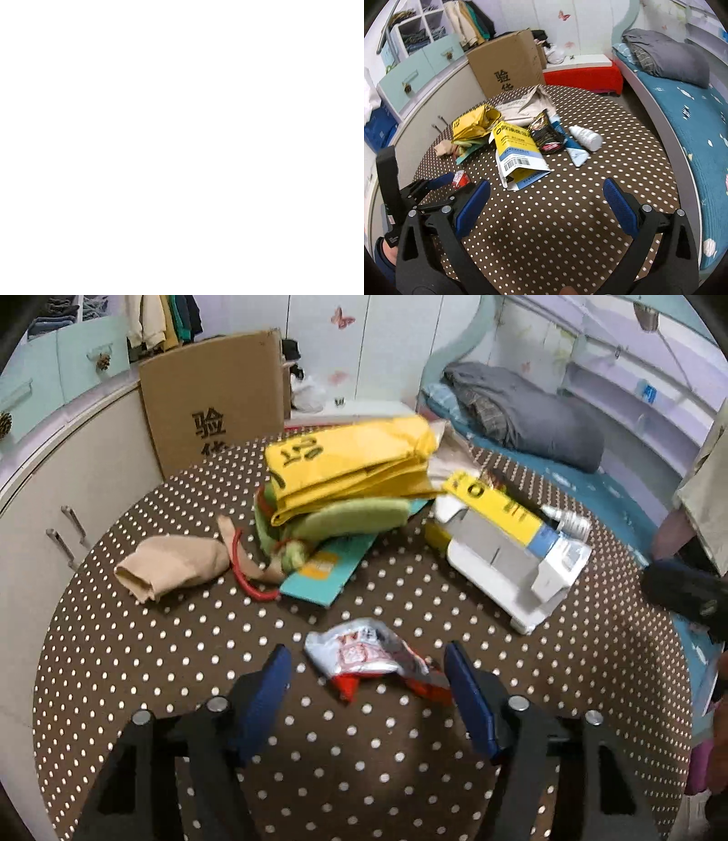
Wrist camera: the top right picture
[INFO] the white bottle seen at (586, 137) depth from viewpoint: 7.3 inches
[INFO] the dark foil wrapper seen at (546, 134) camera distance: 8.6 inches
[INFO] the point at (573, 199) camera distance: 6.3 inches
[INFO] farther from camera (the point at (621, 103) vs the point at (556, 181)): the point at (621, 103)
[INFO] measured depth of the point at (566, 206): 6.2 inches
